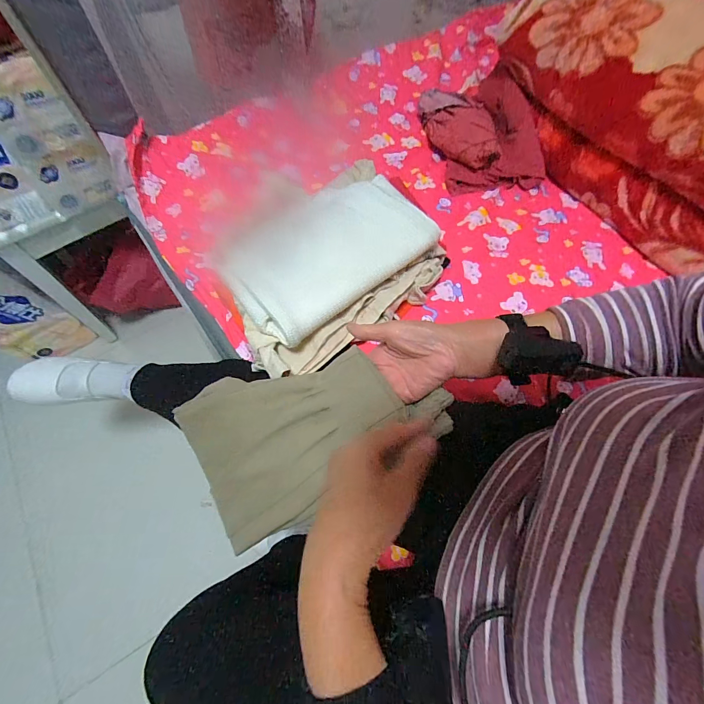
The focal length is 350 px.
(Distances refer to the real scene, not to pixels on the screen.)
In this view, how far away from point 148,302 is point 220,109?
0.60 meters

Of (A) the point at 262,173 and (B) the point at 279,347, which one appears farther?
(A) the point at 262,173

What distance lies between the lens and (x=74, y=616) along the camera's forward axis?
0.84 meters

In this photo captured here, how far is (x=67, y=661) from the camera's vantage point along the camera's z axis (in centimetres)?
79.1

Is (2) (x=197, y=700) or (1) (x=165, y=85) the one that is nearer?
(2) (x=197, y=700)

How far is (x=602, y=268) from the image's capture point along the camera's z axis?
2.071 ft

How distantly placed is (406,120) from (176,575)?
1340 mm

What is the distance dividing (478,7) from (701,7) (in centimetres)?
54.0

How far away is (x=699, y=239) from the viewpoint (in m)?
0.55

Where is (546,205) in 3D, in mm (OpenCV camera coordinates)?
(392, -295, 700)

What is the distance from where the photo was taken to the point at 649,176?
1.843 ft

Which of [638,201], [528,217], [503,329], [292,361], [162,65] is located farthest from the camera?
[162,65]

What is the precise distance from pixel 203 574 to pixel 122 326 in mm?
794

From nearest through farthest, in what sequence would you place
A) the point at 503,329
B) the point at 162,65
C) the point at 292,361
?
the point at 503,329
the point at 292,361
the point at 162,65

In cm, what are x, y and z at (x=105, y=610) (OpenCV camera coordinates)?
(-62.0, 65.1, 87.3)

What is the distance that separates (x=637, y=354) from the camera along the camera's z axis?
0.33 metres

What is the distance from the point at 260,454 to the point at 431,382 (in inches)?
8.35

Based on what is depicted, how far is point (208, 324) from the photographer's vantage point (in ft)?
2.00

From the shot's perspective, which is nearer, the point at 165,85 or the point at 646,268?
the point at 646,268

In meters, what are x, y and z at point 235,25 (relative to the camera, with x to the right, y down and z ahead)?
(-0.227, -0.639, 0.677)

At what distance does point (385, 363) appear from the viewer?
16.22 inches

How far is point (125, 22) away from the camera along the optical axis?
26.46 inches

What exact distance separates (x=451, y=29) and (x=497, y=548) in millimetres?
1135
